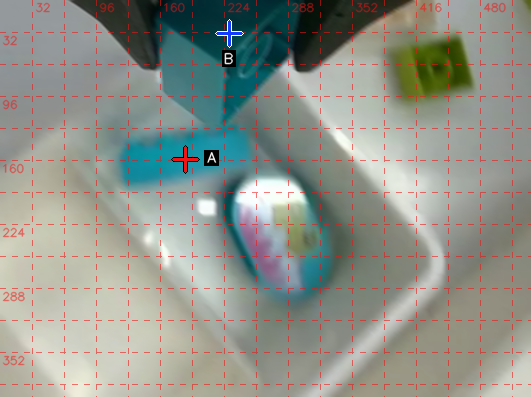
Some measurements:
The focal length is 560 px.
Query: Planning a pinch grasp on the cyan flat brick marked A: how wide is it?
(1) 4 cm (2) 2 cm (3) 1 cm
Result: 2
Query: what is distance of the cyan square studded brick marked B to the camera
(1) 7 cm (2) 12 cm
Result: 2
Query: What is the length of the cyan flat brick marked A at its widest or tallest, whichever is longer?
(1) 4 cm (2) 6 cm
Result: 2
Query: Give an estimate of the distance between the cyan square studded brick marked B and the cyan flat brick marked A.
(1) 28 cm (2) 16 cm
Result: 2
